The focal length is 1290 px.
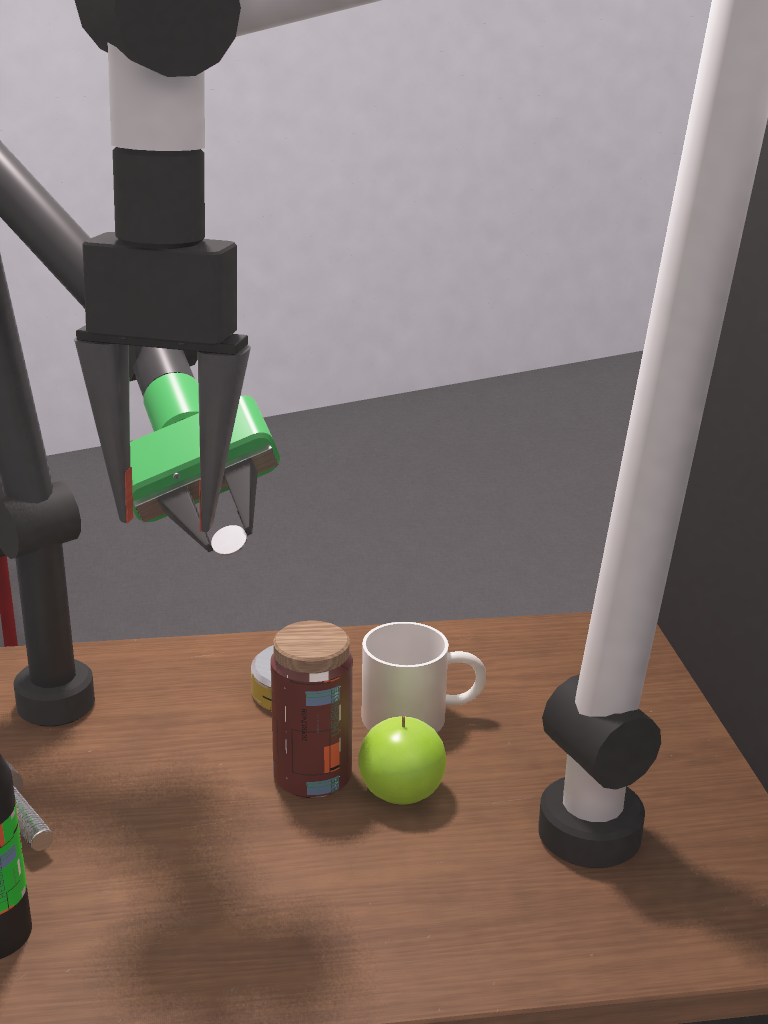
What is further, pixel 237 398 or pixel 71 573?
pixel 71 573

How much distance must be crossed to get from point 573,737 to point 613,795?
6.4 cm

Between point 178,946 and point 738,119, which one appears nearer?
point 738,119

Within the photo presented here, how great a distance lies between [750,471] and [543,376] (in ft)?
10.82

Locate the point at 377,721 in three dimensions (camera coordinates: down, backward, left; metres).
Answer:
(0.191, -1.176, 0.006)

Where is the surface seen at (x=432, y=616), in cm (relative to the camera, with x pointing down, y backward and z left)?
(23.7, -292.2, -11.0)

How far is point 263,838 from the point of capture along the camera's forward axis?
1053 millimetres

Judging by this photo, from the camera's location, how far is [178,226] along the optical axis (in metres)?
0.68

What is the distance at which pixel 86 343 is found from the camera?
71.1 cm

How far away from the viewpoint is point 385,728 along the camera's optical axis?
108.0 cm

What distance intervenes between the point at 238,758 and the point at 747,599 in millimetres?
474

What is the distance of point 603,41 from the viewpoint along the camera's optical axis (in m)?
4.06

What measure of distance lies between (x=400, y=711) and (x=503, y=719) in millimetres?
110

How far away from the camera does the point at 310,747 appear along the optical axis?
42.16 inches

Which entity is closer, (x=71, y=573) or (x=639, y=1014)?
(x=639, y=1014)

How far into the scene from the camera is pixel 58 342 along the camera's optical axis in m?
3.59

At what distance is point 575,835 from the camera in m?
1.01
